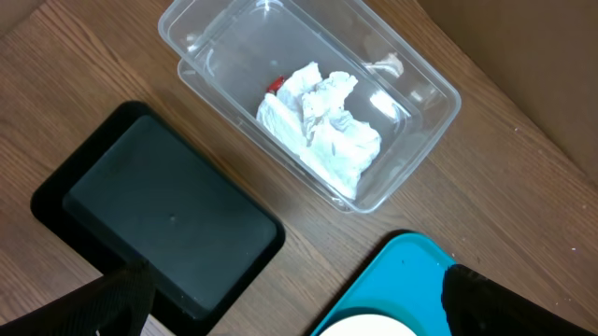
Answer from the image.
Where along the depth axis is the point at (452, 220), counting from the camera? Answer in inches.
~17.8 inches
The point at (298, 64) — depth? Answer in inches.
~17.4 inches
Kindly provide the distance between the point at (270, 281) and the point at (85, 93). Answer in inches.
~14.1 inches
Could you tell me how far apart the point at (21, 270) and the point at (298, 64) really are? Answer in inches.
~17.9 inches
Guess how far the point at (270, 281) is from the lens. Answer in inches.
~16.4 inches
I want to know how far the point at (243, 237) is from the camera. Answer in inches.
~16.4 inches
